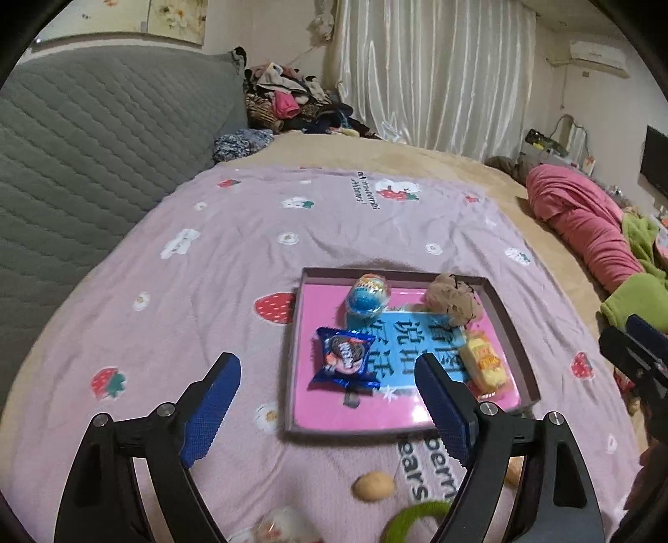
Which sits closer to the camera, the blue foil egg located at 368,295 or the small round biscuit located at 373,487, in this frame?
small round biscuit

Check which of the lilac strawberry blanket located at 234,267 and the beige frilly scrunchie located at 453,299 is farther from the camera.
lilac strawberry blanket

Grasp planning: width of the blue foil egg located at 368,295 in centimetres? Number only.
5.0

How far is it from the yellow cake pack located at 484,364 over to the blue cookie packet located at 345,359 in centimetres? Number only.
17.1

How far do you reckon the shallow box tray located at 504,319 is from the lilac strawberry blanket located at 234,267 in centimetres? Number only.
43.0

